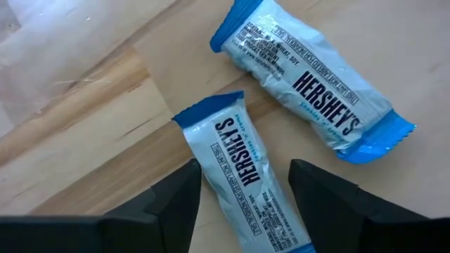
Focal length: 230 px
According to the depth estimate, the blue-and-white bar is 9.6 cm from the camera.
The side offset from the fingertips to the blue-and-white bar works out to 0.2 cm to the left.
